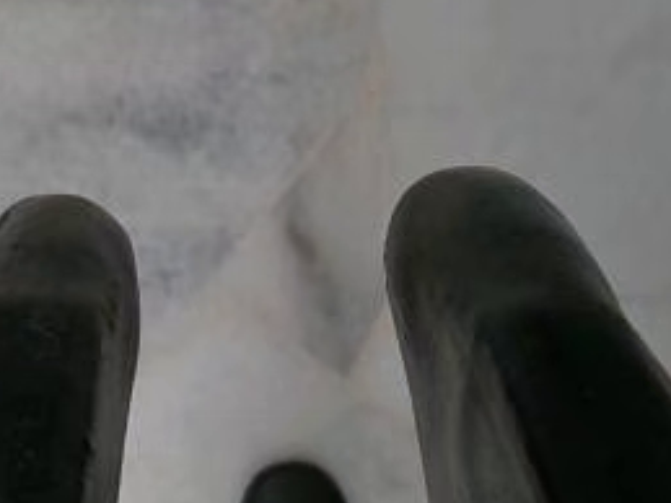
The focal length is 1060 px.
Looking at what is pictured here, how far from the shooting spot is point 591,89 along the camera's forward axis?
69.8 cm

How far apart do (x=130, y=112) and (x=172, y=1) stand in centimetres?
7.9

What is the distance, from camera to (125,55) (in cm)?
66.3

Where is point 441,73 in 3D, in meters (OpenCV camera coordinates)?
(0.067, -0.113, 0.686)

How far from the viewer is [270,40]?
675mm

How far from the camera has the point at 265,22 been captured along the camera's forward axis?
26.60 inches

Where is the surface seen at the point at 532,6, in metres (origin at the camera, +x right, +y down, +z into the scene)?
(0.126, -0.158, 0.697)

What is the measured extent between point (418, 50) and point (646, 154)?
15.9cm

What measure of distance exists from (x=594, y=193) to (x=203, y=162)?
248mm

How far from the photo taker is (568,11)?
700mm

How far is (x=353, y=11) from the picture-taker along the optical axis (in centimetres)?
68.3

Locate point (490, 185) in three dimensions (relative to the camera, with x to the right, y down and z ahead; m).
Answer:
(0.016, -0.007, 0.110)

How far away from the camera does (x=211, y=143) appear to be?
26.15 inches

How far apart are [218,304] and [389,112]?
6.44 inches

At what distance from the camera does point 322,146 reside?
26.49 inches

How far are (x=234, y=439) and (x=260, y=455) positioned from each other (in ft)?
0.060

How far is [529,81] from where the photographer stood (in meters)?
0.693
